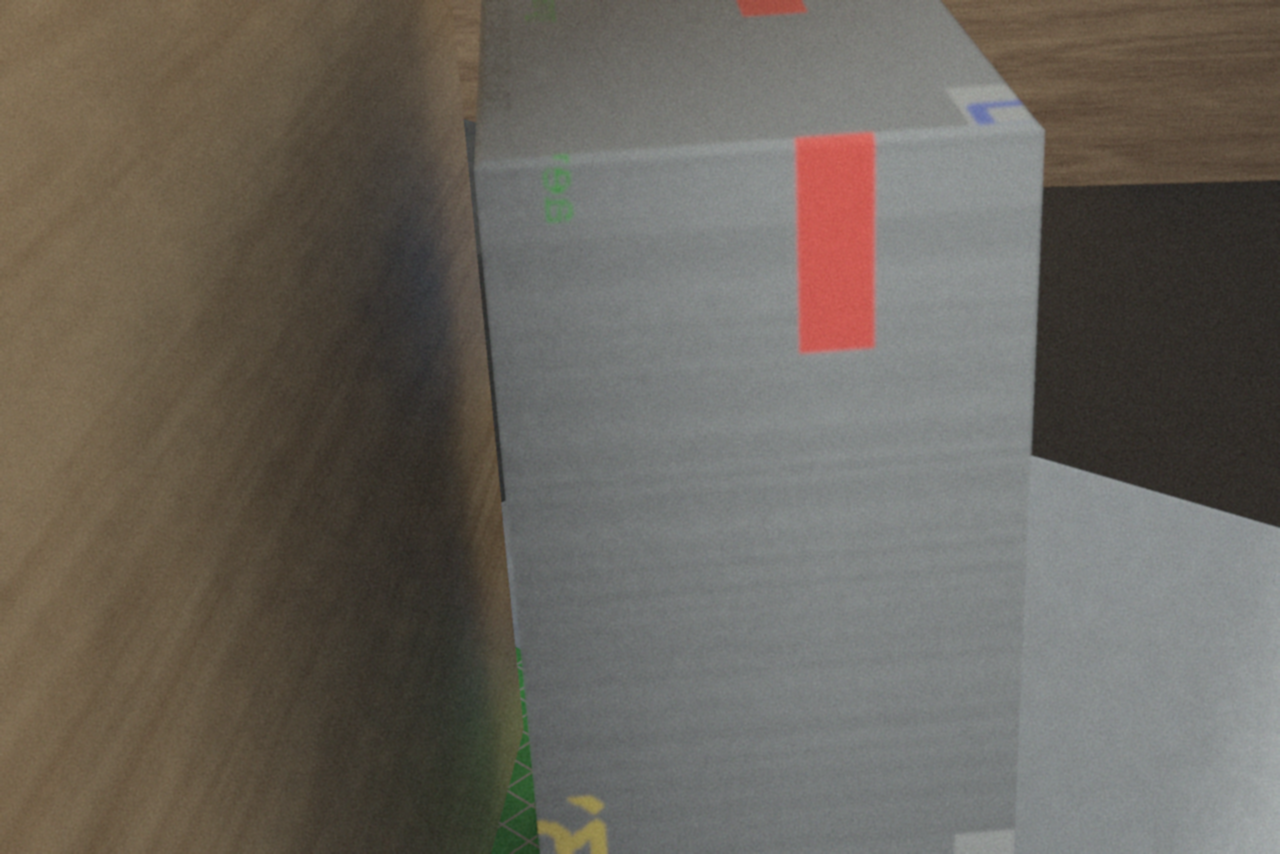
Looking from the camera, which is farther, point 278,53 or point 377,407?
point 377,407

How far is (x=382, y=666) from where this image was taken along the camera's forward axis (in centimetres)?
32.5

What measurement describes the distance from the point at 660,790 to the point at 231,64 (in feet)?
0.349

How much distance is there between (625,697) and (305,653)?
0.071 m

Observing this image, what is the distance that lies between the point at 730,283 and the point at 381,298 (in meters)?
0.131

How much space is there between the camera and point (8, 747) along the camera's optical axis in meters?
0.183

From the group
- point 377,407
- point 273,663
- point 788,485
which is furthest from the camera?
point 377,407

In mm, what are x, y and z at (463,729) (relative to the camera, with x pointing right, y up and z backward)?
(-36, -61, -390)

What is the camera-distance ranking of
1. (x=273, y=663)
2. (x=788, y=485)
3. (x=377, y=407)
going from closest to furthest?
(x=788, y=485) → (x=273, y=663) → (x=377, y=407)

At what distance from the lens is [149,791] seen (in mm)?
219

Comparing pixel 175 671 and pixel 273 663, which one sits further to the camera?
pixel 273 663

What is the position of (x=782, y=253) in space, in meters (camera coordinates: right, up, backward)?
(0.015, 0.018, -0.203)

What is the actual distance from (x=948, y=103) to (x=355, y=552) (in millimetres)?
139

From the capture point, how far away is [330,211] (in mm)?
294

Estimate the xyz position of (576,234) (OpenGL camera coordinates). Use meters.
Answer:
(-0.007, 0.020, -0.201)

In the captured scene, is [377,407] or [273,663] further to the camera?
[377,407]

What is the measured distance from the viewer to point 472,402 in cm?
40.0

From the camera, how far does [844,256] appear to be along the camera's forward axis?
204mm

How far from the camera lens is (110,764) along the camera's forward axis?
0.208 metres

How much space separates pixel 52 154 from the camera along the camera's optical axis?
0.634ft

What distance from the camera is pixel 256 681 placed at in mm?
258

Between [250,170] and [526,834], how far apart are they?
0.210m

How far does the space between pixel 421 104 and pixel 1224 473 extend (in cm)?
224.5
